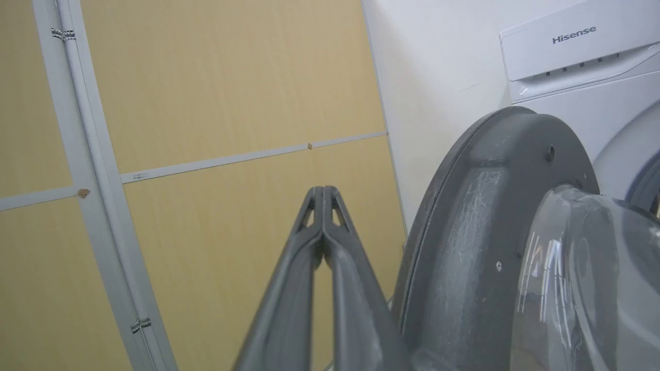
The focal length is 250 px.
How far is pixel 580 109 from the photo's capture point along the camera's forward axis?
1.270 ft

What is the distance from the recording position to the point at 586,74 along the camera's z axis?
0.38m

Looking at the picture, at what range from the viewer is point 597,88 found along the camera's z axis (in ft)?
1.20
